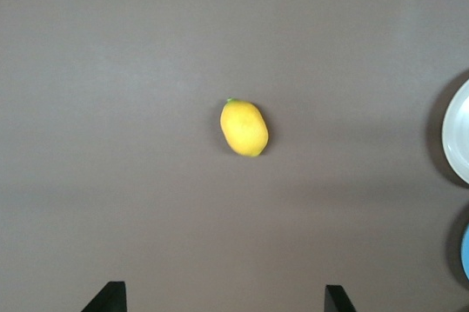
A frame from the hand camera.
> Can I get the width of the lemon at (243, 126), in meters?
0.060
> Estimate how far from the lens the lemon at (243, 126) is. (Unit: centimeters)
47.5
